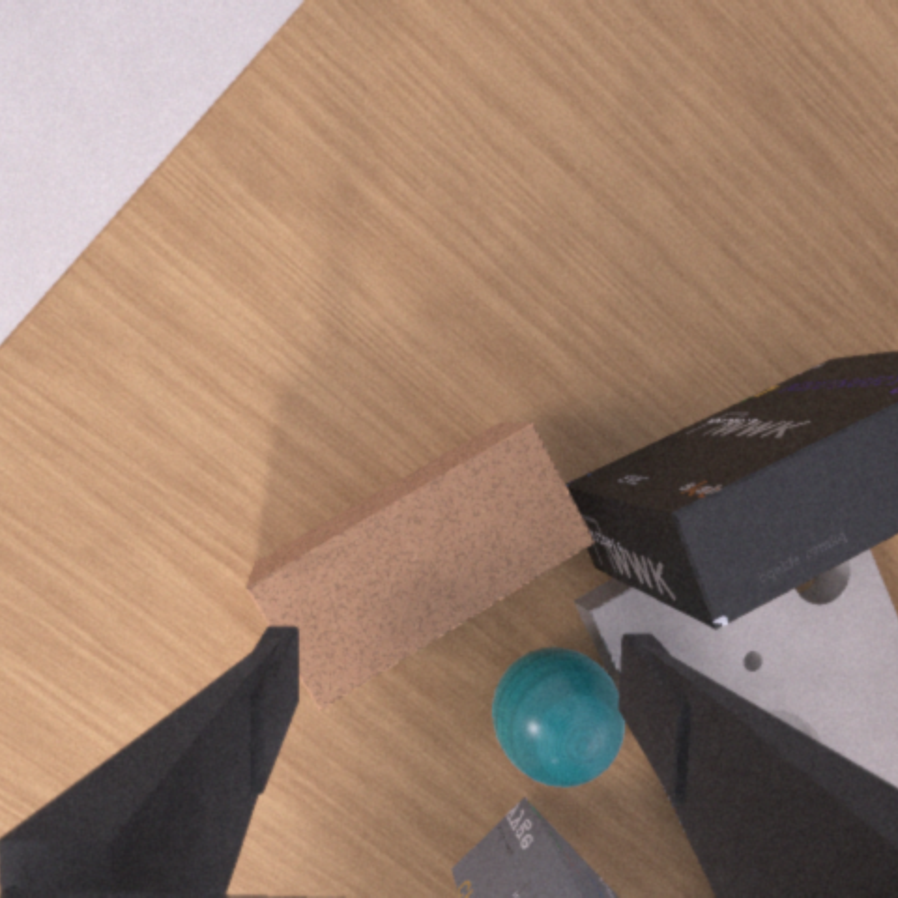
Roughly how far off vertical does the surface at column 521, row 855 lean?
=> 0°
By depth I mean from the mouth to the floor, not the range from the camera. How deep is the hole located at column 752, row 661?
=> 0.6 centimetres
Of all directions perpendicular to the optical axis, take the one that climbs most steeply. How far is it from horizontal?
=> 13°
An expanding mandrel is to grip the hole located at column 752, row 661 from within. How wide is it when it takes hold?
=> 0.7 centimetres
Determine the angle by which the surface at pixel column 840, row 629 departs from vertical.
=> 90°
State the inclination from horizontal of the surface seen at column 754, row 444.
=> 90°
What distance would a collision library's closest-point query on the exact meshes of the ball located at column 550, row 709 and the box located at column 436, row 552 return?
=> 2.7 centimetres
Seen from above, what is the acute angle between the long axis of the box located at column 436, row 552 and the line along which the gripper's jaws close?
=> 30°
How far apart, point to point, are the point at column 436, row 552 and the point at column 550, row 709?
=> 5.8 centimetres
